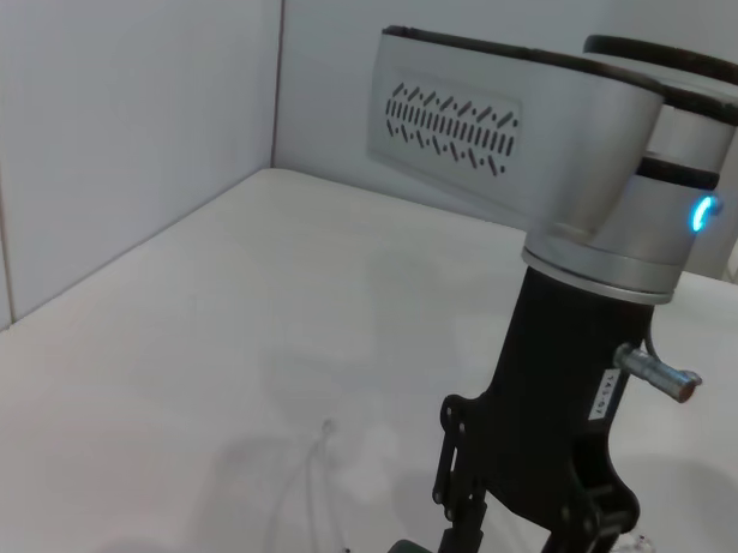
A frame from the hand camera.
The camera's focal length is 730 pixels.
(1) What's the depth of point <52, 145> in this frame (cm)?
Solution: 47.8 cm, roughly.
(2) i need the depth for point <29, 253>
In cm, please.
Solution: Approximately 49.1 cm.
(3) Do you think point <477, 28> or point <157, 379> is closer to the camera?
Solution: Point <157, 379> is closer to the camera.
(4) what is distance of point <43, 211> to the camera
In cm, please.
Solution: Maybe 49.1 cm.
